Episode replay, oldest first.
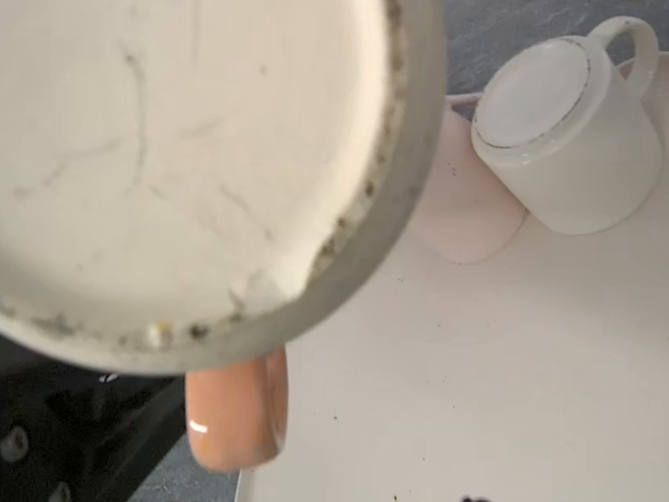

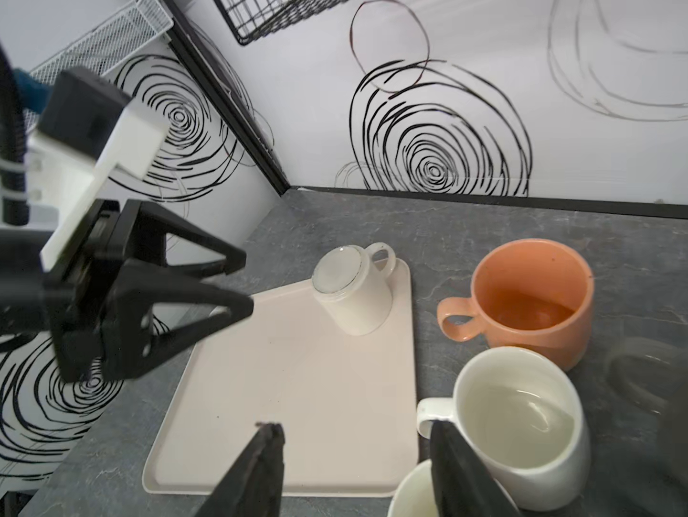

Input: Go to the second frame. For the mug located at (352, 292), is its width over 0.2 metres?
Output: No
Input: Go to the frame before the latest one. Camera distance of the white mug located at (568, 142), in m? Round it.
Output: 0.27
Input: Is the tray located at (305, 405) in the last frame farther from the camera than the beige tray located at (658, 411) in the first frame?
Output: Yes
